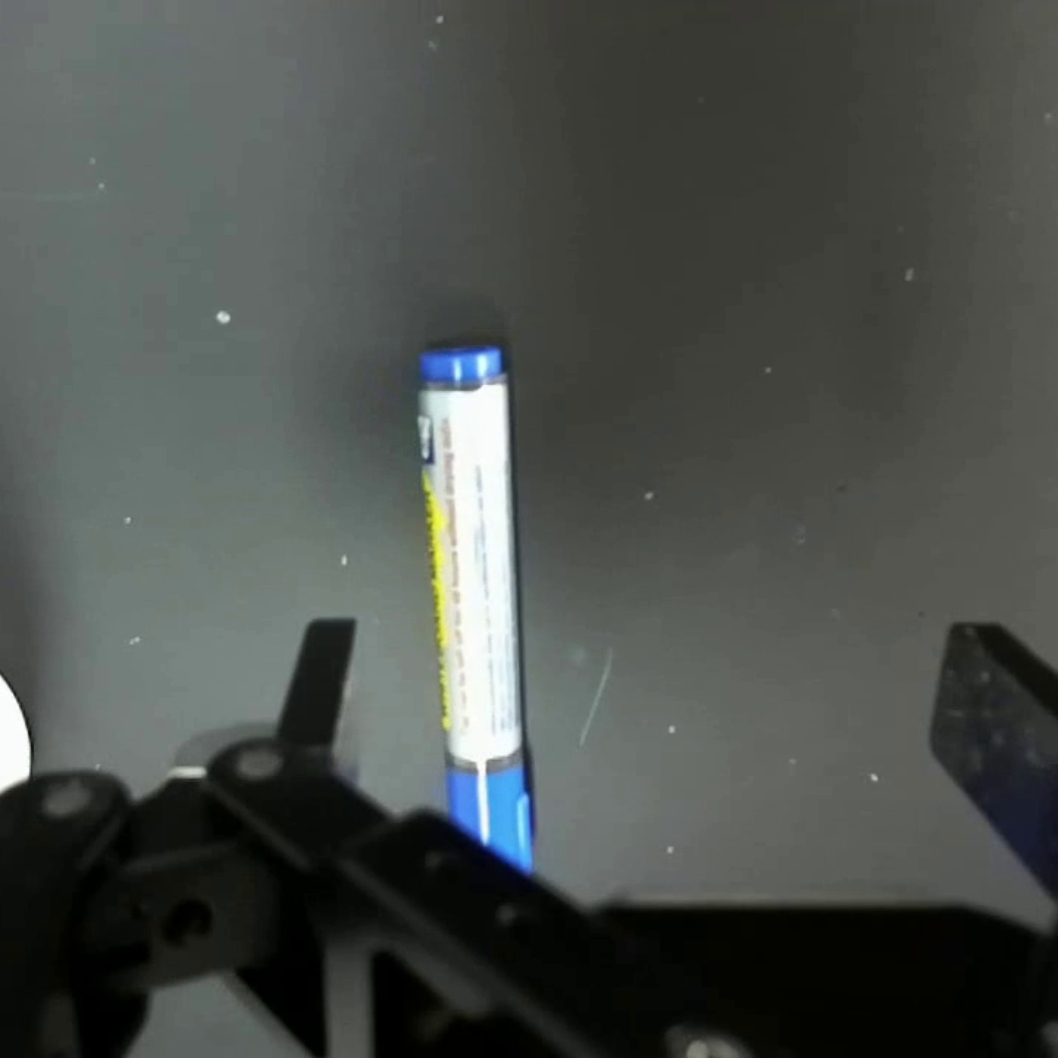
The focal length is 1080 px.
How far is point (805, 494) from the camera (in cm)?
23.7
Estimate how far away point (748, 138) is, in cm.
21.8
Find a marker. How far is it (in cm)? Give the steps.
Pixel: (476, 572)
Edge pixels: (435, 611), (521, 606)
Size in the image = sqrt((521 - 435)^2 + (611 - 606)^2) = 86 px
Real size: about 1.9 cm
Depth = focal length * real size / size in the image = 1080 * 1.9 / 86 = 23.9 cm
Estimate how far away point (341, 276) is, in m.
0.229
